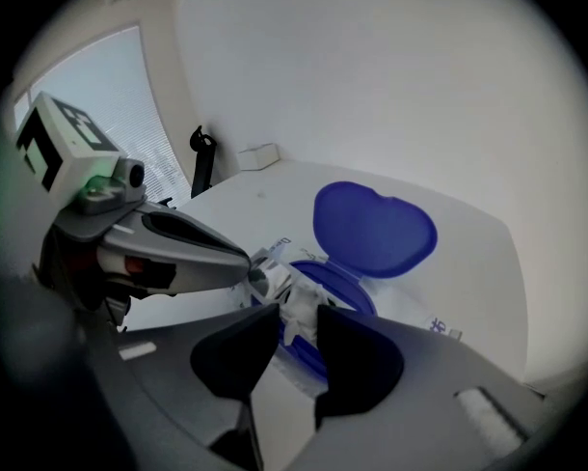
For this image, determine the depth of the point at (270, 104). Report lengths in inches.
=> 15.7 inches
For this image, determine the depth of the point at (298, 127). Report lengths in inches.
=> 15.6 inches
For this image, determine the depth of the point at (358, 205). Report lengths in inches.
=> 5.0 inches
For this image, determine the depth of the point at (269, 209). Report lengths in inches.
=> 11.3 inches
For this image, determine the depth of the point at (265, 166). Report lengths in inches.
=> 19.8 inches
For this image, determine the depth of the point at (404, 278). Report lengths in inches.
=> 5.3 inches
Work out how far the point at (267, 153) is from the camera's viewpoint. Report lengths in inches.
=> 19.3 inches
